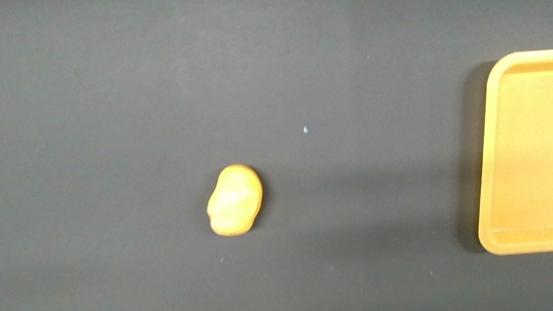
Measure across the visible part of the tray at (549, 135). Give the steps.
Real size ≈ 26.3 cm
Edge pixels: (547, 51), (547, 251)
Size in pixels = 251 - 51 = 200 px
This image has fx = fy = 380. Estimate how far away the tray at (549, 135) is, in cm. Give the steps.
Depth = focal length × real size / size in pixels = 380 × 26.3 / 200 = 50.0 cm
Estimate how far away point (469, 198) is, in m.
0.53
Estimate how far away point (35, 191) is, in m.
0.51
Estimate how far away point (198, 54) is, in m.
0.47
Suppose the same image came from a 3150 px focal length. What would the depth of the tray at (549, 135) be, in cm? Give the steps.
Depth = focal length × real size / size in pixels = 3150 × 26.3 / 200 = 414.2 cm
